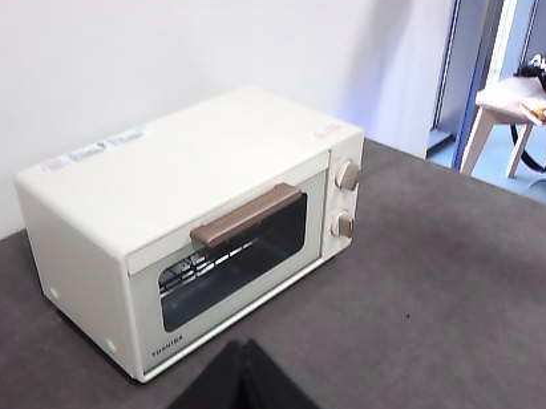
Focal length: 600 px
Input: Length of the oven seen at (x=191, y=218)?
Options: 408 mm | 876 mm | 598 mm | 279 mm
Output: 408 mm
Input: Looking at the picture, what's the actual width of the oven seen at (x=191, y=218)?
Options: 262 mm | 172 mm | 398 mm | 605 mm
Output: 262 mm
